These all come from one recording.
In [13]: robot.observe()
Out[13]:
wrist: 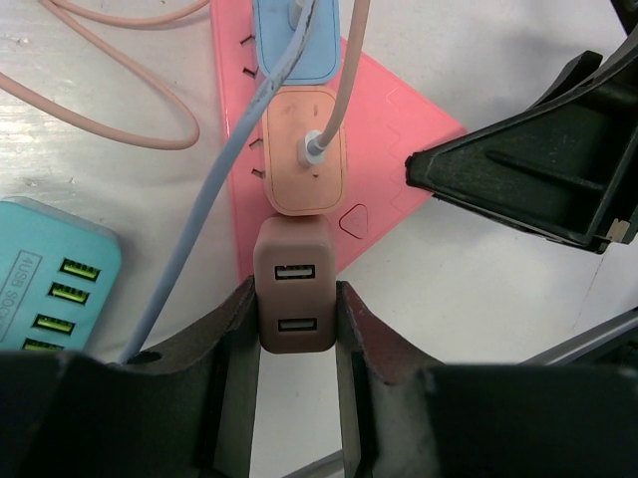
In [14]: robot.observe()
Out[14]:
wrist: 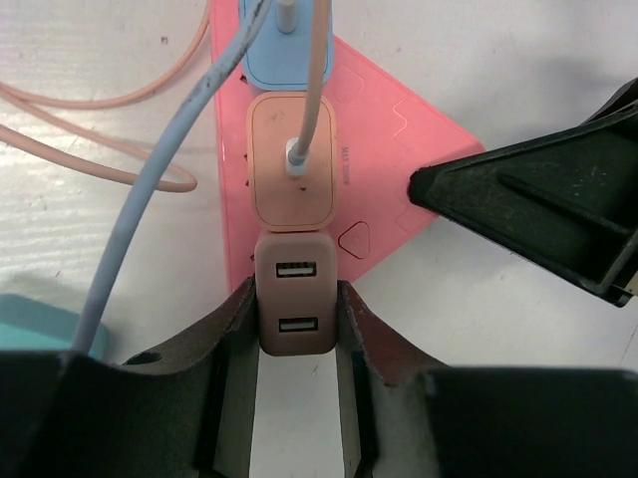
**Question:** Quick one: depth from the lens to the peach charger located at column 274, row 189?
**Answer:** 11.9 centimetres.

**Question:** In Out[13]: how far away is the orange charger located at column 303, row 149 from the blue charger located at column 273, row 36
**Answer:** 3.9 centimetres.

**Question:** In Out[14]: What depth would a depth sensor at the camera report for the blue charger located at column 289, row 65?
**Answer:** 11.5 centimetres.

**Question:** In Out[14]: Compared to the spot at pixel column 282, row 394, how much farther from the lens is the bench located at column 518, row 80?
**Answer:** 4.0 centimetres.

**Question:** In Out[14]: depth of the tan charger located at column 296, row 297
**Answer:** 12.2 centimetres.

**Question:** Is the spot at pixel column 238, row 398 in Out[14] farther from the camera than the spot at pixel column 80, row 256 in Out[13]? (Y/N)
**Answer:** N.

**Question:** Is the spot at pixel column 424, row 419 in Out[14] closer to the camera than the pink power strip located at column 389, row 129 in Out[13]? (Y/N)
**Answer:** Y.

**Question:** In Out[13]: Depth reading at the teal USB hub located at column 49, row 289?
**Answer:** 14.1 centimetres.

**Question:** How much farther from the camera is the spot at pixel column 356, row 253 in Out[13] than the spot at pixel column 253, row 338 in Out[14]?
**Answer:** 9.6 centimetres.

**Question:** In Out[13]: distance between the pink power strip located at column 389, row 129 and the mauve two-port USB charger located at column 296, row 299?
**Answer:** 9.9 centimetres.

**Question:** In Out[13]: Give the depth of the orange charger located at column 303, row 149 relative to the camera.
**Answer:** 12.6 centimetres.

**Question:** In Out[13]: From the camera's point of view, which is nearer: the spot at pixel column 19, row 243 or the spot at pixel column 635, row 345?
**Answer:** The spot at pixel column 19, row 243.

